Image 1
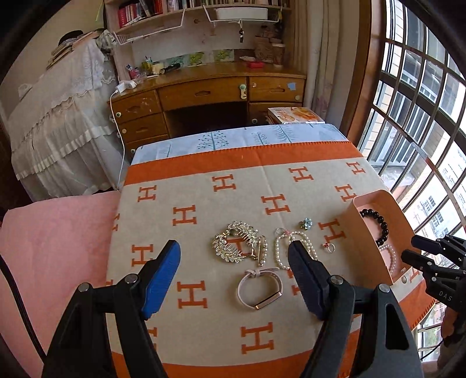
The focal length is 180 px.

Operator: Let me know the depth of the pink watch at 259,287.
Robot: 24.0 centimeters
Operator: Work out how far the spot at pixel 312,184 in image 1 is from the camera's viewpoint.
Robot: 35.7 centimeters
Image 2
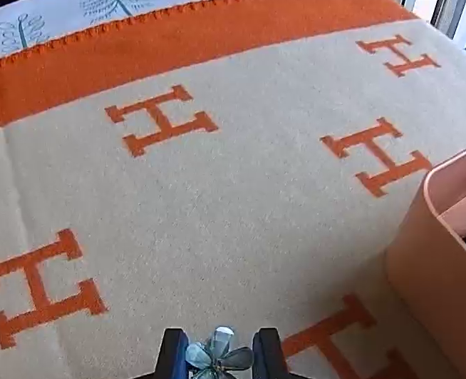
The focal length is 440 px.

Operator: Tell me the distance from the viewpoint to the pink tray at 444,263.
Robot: 13.5 centimeters
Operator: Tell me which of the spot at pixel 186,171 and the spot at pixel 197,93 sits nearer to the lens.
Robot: the spot at pixel 186,171
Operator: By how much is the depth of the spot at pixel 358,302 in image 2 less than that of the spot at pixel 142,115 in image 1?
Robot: 72.3 centimeters
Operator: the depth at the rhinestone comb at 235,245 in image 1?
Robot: 28.6 centimeters
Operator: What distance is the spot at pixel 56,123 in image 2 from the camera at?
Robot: 22.1 centimeters
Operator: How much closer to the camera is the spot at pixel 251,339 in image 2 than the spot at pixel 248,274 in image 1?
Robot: 9.1 centimeters
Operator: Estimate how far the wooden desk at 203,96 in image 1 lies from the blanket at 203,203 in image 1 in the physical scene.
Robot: 77.5 centimeters
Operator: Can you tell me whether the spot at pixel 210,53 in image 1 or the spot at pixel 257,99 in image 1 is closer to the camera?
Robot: the spot at pixel 257,99 in image 1
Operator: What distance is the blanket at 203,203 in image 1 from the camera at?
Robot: 34.3 centimeters
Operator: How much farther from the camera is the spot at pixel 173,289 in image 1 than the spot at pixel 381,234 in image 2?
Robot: 5.9 centimeters
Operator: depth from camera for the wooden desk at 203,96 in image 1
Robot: 86.3 centimeters
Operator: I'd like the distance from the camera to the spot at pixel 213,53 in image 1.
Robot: 104.9 centimeters
